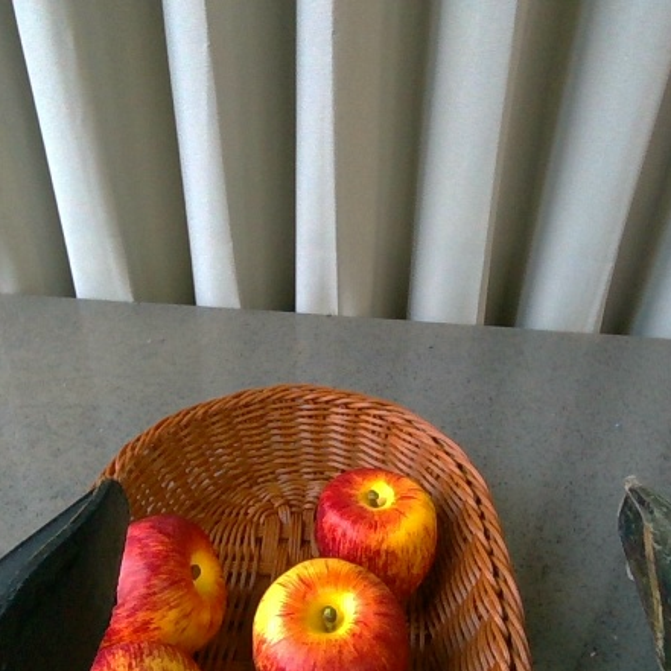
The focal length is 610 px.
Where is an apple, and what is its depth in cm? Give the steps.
Position in the image: (329, 624)
Opposite edges: (253, 644), (408, 644)
Span in pixels = 408 − 253 = 155 px
Physical span ≈ 7.0 cm
Depth = focal length × physical span / span in pixels = 610 × 7.0 / 155 = 27.5 cm
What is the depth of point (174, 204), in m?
0.686
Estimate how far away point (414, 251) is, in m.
0.659
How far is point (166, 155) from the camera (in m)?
0.650
